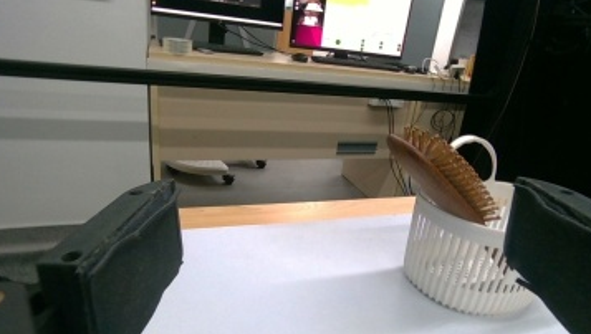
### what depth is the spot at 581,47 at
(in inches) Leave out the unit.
52.7

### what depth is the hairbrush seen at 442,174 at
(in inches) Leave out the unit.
12.2

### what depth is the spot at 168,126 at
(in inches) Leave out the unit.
56.0

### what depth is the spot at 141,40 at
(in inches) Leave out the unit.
49.2

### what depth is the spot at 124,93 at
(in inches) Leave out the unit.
51.1

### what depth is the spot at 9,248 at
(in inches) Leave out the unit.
52.8

